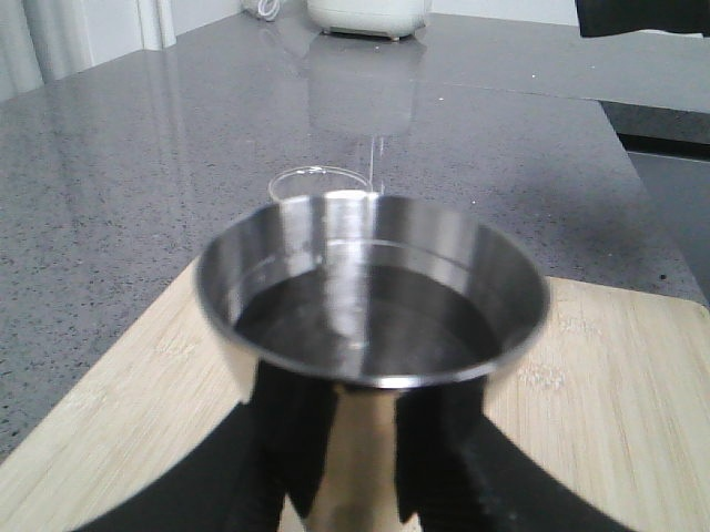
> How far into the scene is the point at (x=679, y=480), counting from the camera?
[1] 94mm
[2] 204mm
[2]
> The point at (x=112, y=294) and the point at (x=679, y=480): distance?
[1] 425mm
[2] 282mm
[2]
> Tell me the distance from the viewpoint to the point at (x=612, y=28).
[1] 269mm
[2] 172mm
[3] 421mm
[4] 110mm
[1]
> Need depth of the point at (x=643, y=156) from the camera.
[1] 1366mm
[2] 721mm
[2]
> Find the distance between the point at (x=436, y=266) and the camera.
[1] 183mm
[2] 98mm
[2]
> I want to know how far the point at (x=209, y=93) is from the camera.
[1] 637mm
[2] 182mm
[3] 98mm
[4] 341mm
[1]
